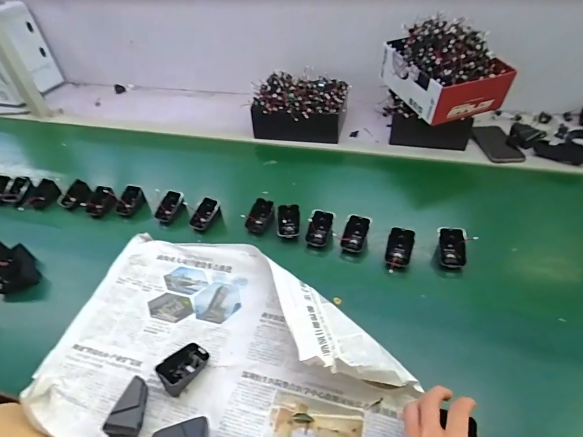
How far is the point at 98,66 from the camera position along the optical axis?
1330 millimetres

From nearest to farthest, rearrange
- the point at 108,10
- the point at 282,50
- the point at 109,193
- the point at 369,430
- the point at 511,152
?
1. the point at 369,430
2. the point at 109,193
3. the point at 511,152
4. the point at 282,50
5. the point at 108,10

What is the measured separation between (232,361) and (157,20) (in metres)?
1.188

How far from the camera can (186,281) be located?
621mm

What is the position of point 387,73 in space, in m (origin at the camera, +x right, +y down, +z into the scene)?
(0.241, -0.366, 0.893)

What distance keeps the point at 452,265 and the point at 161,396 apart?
1.609 feet

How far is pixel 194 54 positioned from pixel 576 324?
4.624 feet

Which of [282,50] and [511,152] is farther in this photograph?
[282,50]

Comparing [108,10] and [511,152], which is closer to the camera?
[511,152]

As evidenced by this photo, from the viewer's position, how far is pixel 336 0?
886mm

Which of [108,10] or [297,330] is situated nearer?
[297,330]

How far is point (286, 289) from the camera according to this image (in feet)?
1.675

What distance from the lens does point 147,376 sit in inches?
19.79

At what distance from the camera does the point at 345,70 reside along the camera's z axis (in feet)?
3.181

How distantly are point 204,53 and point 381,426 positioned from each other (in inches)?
48.67

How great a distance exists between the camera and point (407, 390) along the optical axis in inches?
17.94

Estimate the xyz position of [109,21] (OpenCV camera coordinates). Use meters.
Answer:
(-0.631, -0.683, 1.231)

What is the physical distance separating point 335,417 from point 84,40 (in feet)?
4.765

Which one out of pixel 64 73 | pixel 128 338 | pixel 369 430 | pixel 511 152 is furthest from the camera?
pixel 64 73

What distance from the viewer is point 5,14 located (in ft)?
3.756

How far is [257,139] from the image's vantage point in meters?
0.966

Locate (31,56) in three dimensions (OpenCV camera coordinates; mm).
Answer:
(-911, -567, 1243)

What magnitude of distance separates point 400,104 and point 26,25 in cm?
126.6
